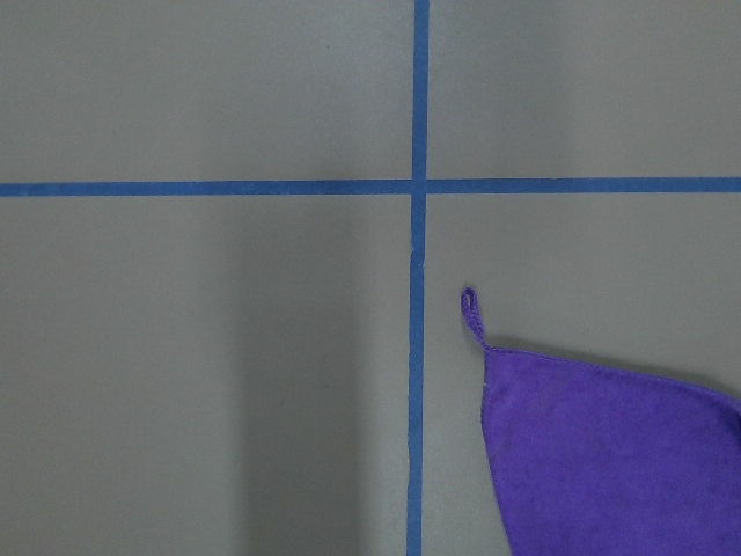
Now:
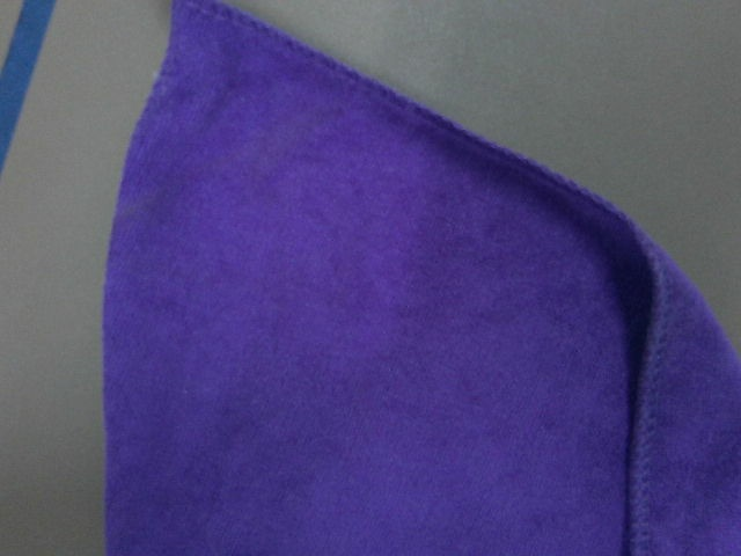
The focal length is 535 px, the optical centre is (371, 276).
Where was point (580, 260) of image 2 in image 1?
[704, 412]
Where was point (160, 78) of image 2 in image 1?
[487, 385]
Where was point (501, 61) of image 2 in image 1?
[638, 331]
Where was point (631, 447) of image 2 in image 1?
out of view
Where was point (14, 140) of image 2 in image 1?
[425, 428]
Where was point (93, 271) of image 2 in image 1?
[479, 477]
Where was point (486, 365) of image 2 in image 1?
[675, 471]
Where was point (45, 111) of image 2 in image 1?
[436, 412]
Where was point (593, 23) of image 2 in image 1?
[676, 301]
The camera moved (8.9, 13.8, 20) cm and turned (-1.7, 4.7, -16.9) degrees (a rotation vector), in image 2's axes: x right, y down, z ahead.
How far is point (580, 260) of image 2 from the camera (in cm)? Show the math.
In image 1: (704, 412)
Lens distortion: small
Corrected for the turn = (704, 412) rotated by (1.7, -4.7, 16.9) degrees = (596, 470)
Disparity in y = 470 - 260 = 210 px
Pixels from centre = 470 - 276 = 194 px
Depth = (focal length · move down - pixels from centre · move ahead) / disparity = (535 · 13.8 - 194 · 20) / 210 = (7383 - 3880) / 210 = 3503 / 210 = 16.7 cm
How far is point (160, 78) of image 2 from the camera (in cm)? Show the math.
In image 1: (487, 385)
Lens distortion: small
Corrected for the turn = (487, 385) rotated by (1.7, -4.7, 16.9) degrees = (408, 390)
Disparity in y = 390 - 78 = 312 px
Pixels from centre = 390 - 276 = 114 px
Depth = (focal length · move down - pixels from centre · move ahead) / disparity = (535 · 13.8 - 114 · 20) / 312 = (7383 - 2280) / 312 = 5103 / 312 = 16.4 cm
